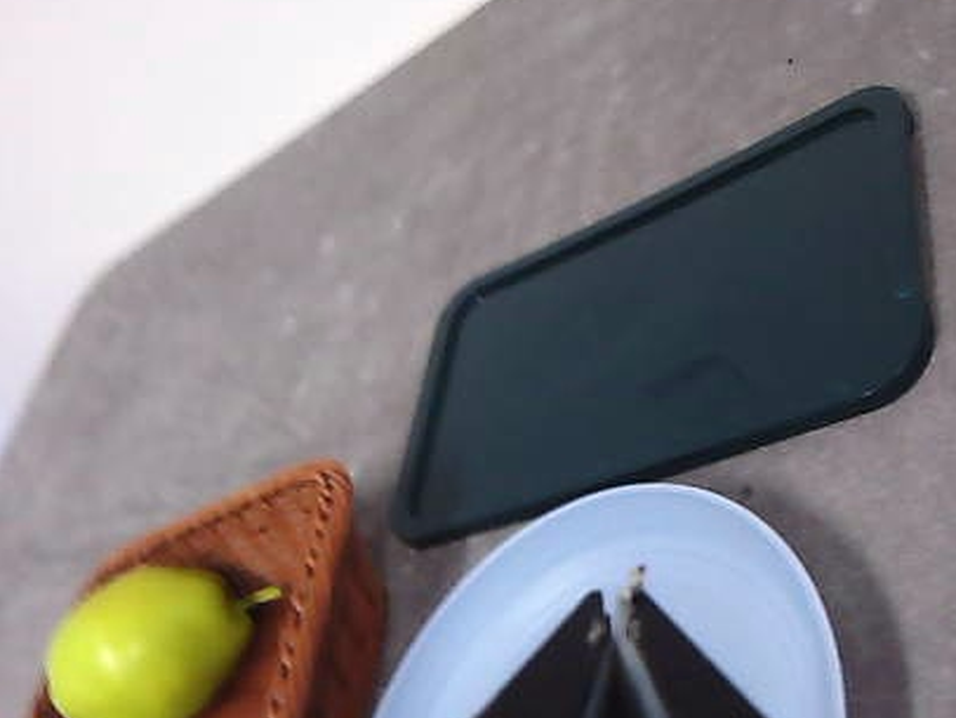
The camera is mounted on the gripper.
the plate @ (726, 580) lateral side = Right
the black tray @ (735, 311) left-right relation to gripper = Right
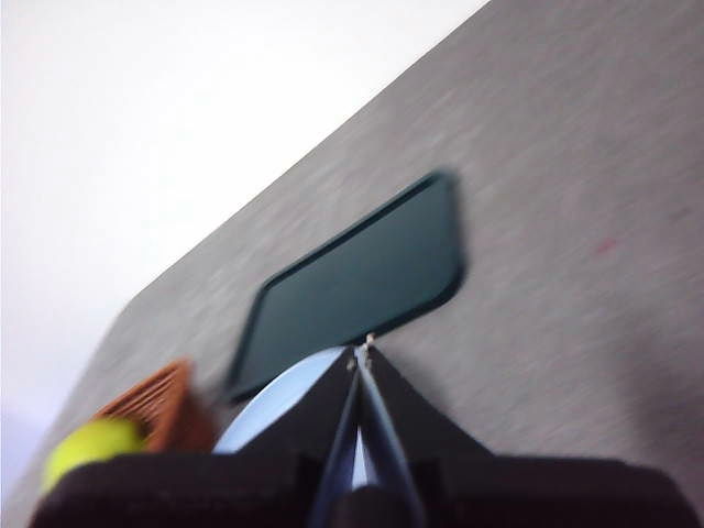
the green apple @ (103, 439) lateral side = Left
